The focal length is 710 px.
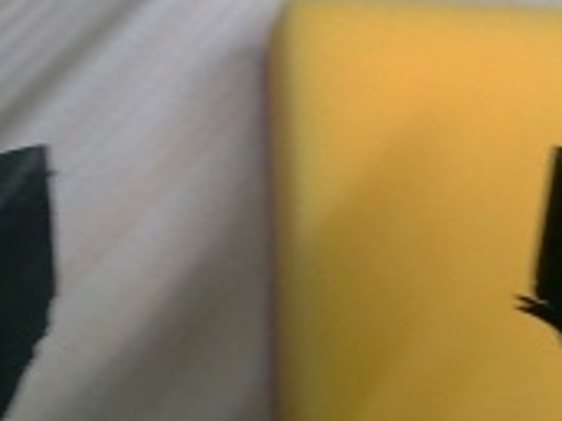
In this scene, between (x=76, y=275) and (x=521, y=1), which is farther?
(x=521, y=1)

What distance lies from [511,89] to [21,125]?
105mm

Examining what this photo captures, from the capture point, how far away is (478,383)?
13.3 cm

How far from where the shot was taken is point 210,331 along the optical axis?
0.502ft

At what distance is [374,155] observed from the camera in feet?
0.45

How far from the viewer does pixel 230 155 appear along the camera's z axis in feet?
0.53

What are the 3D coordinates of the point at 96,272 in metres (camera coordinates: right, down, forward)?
(-0.039, 0.013, 0.150)

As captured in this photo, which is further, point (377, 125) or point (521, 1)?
point (521, 1)

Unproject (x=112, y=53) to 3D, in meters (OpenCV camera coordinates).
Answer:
(-0.039, -0.036, 0.160)

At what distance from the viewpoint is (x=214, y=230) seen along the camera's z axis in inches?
6.19

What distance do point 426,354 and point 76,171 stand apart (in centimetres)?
8.1

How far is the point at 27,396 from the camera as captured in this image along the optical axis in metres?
0.14

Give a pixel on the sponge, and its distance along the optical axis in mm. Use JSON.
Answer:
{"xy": [455, 256], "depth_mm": 137}

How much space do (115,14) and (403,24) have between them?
0.219 feet

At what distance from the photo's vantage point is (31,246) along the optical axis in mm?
86

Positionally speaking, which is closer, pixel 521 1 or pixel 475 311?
pixel 475 311

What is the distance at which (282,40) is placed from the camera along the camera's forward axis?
0.14m
